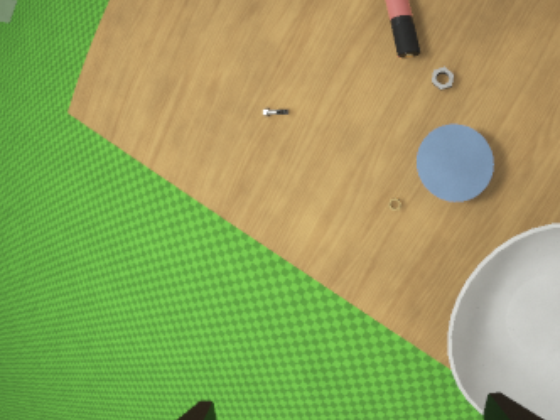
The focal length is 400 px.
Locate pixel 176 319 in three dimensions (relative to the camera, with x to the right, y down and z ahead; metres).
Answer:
(-0.362, 0.367, 1.322)

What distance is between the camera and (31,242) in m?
1.633

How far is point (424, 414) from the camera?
1.013 m

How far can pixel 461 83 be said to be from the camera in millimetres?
284

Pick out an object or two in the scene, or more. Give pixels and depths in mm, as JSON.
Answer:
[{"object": "bowl", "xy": [555, 324], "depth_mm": 268}, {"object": "cap", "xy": [454, 162], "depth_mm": 276}, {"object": "battery", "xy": [400, 17], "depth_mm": 279}, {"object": "nut", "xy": [439, 85], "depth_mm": 284}]

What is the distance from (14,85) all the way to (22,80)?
0.081 m

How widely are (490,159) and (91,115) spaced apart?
0.419 meters

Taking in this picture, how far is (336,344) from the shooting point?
109.7 centimetres

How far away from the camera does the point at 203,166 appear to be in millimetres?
385

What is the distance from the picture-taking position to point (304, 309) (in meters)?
1.123

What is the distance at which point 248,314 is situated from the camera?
1200 mm

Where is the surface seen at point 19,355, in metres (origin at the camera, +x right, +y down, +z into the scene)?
(-1.519, 0.756, 1.881)

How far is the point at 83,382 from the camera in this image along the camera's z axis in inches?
64.39
